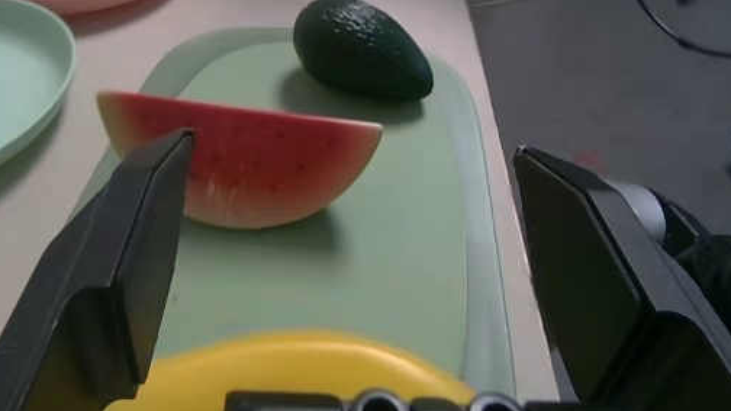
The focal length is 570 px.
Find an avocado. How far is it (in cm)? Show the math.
Location: (351, 45)
Edge pixels: (295, 27), (431, 70)
Apparent size = √((431 - 295)² + (70 - 27)²) = 143 px
True size ≈ 8.9 cm
Distance = focal length · true size / apparent size = 570 · 8.9 / 143 = 35.5 cm
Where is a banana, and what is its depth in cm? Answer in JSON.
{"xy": [177, 408], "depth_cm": 19.7}
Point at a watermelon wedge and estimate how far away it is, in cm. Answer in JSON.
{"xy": [267, 169], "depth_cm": 26.1}
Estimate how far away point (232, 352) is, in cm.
20.8
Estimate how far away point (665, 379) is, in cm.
8.0
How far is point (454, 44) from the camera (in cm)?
41.7
